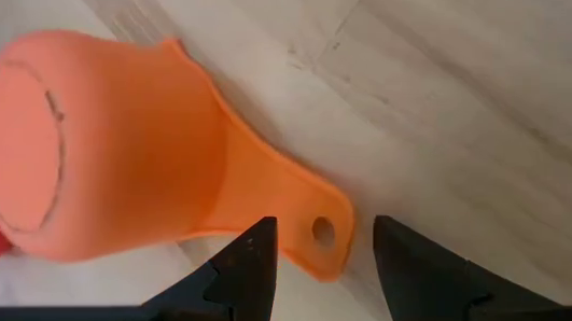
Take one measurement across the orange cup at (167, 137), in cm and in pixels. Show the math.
True size ≈ 7.5 cm
Edges: (160, 241), (174, 40)
Apparent size = √((174 − 160)² + (241 − 40)²) = 201 px
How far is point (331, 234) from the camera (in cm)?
10.9
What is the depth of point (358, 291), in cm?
10.8
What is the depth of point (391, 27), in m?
0.097
